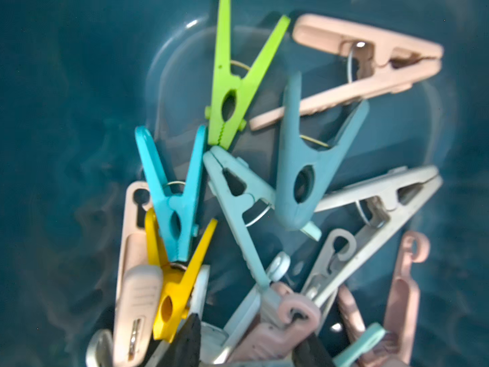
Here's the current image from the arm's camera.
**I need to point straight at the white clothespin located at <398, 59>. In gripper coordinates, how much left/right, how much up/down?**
right 0.062 meters, up 0.093 meters

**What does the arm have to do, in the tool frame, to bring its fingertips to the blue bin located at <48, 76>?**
left 0.057 meters, up 0.088 meters, forward 0.009 meters

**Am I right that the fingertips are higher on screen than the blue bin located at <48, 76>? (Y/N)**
N

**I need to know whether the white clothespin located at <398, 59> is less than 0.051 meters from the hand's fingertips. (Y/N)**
N

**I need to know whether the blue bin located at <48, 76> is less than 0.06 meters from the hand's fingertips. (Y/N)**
N

